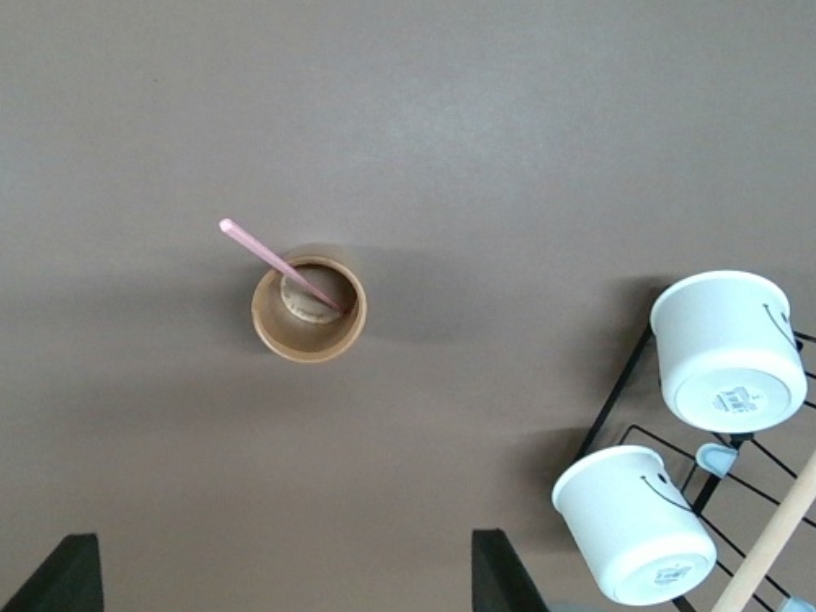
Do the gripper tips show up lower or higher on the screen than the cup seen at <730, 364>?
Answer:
lower
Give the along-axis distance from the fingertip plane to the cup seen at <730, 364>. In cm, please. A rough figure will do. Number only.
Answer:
25
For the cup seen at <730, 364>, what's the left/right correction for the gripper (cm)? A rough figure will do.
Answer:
right 28
